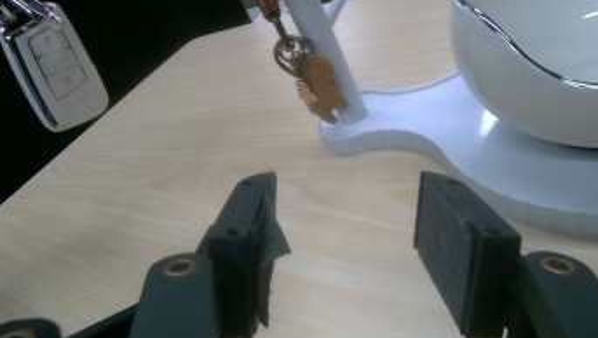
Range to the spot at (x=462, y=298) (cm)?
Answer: Approx. 7.4 centimetres
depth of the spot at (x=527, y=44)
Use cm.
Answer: Approx. 19.7 centimetres
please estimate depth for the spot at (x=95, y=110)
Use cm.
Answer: Approx. 24.3 centimetres
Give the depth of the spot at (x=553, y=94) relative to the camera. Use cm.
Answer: Approx. 13.6 centimetres
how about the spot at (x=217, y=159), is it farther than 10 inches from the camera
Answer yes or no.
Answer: Yes
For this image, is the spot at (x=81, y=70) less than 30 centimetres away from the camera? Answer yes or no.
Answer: Yes
